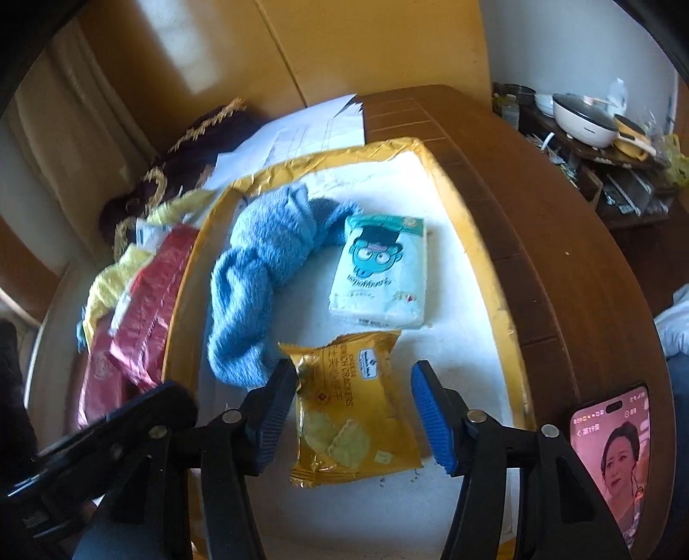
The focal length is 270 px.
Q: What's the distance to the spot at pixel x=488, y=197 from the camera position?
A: Looks like 194 millimetres.
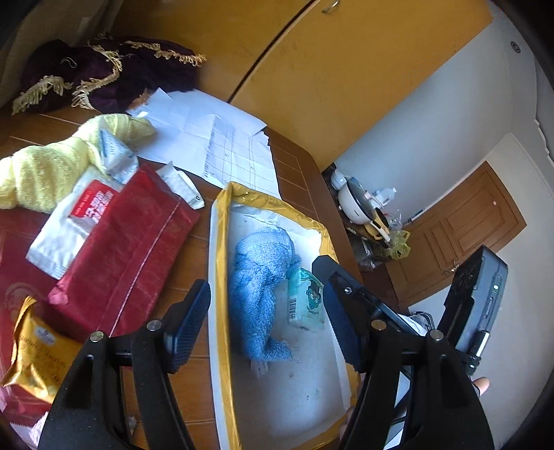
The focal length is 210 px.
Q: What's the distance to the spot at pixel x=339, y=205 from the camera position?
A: Looks like 1174 millimetres.
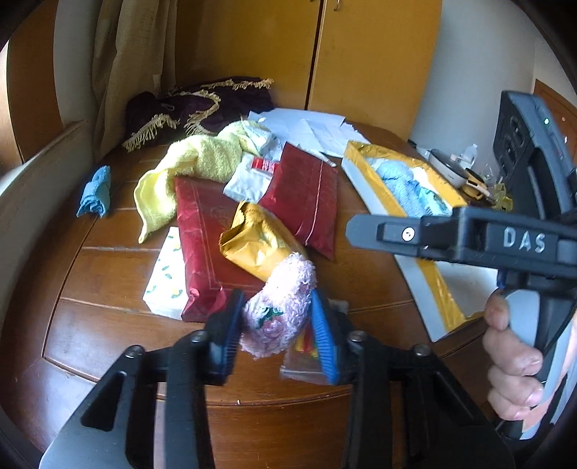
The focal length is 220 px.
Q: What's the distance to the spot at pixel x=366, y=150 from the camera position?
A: Looks like 313 millimetres.
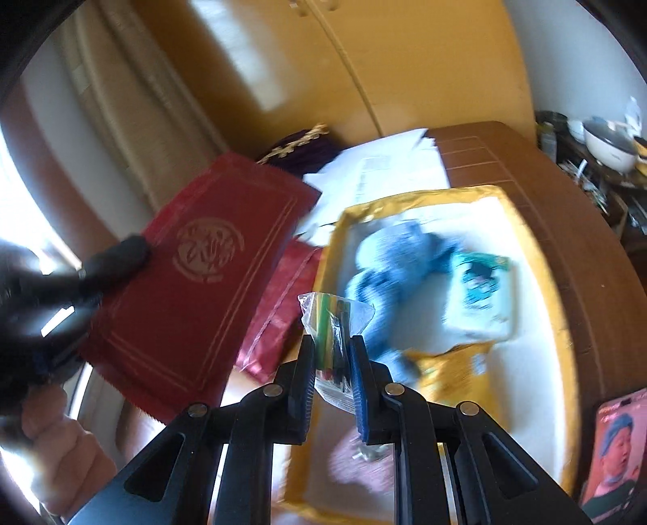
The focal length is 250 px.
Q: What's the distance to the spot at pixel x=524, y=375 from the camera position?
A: Looks like 130 millimetres.
